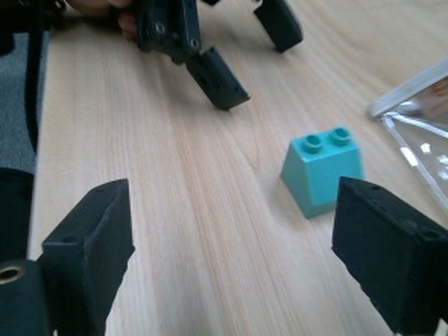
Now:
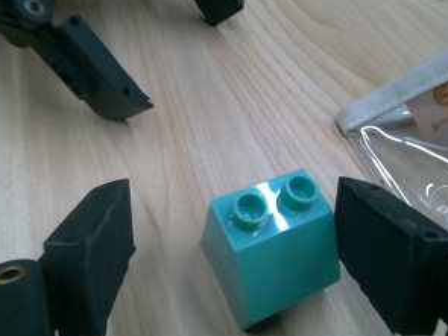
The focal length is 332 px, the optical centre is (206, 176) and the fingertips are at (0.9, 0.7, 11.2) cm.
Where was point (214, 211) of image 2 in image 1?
[293, 145]
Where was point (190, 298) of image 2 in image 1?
[275, 201]
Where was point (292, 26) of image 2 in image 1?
[337, 52]
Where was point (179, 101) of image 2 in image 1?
[261, 99]
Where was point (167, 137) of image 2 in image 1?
[255, 120]
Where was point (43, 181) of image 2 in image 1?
[185, 141]
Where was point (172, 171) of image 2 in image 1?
[260, 138]
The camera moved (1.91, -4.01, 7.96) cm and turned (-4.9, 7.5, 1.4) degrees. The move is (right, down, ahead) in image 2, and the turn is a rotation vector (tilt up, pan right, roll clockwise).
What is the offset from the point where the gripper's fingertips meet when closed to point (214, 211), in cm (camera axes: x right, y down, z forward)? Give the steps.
Match in image 1: (293, 145)
Lens distortion: small
Without the rotation = (293, 145) rotated by (4.9, -7.5, -1.4) degrees = (247, 116)
Disparity in y = 116 - 211 = -95 px
Pixels from centre = 116 - 176 = -60 px
Depth = (focal length * move down - pixels from centre * move ahead) / disparity = (332 * (-4.01) - (-60) * 7.96) / (-95) = (-1331.32 - (-477.6)) / (-95) = -853.72 / (-95) = 9.0 cm
Right of the camera = (x - centre x) * depth / focal length = (214 - 206) * 9.0 / 332 = 0.2 cm
Down from the camera = (y - centre y) * depth / focal length = (211 - 176) * 9.0 / 332 = 0.9 cm
From the fingertips = (right, down, depth) - fingertips = (0.2, 0.9, 9.0) - (0.9, 0.7, 11.2) = (-0.7, 0.2, -2.2) cm
Would closing now pinch that exact spot? yes
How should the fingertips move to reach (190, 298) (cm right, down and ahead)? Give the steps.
Match in image 1: (275, 201)
Lens distortion: small
Without the rotation = (275, 201) rotated by (4.9, -7.5, -1.4) degrees = (231, 171)
Disparity in y = 171 - 298 = -127 px
Pixels from centre = 171 - 176 = -5 px
Depth = (focal length * move down - pixels from centre * move ahead) / disparity = (332 * (-4.01) - (-5) * 7.96) / (-127) = (-1331.32 - (-39.8)) / (-127) = -1291.52 / (-127) = 10.2 cm
Right of the camera = (x - centre x) * depth / focal length = (190 - 206) * 10.2 / 332 = -0.5 cm
Down from the camera = (y - centre y) * depth / focal length = (298 - 176) * 10.2 / 332 = 3.7 cm
From the fingertips = (right, down, depth) - fingertips = (-0.5, 3.7, 10.2) - (0.9, 0.7, 11.2) = (-1.4, 3.0, -1.0) cm
Would closing now pinch that exact spot? no
